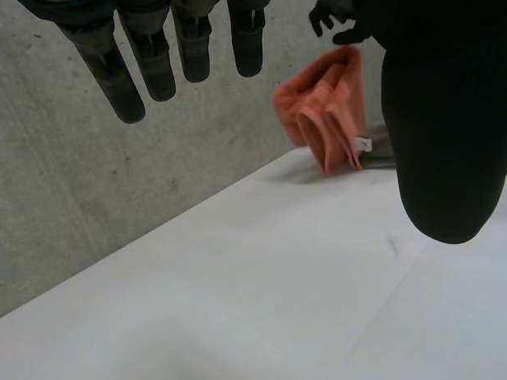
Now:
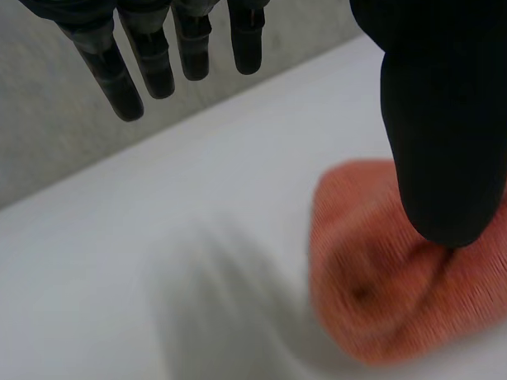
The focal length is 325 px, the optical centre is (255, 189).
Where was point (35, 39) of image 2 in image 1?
out of view
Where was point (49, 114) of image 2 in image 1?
out of view
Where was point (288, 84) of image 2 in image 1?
[186, 231]
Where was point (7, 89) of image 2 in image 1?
out of view
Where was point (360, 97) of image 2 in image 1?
[253, 257]
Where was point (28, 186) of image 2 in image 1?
out of view
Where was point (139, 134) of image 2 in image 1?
[8, 304]
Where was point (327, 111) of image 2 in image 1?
[221, 276]
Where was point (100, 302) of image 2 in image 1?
out of view
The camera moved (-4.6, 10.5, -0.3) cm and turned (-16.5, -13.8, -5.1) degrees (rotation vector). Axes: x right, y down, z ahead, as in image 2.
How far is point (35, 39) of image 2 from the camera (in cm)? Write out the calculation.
Same point in image 1: out of view, so can't triangulate
Depth by eye ≈ 55.3 cm
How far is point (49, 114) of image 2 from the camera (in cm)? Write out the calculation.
Same point in image 1: out of view, so can't triangulate
Depth by eye ≈ 60.0 cm
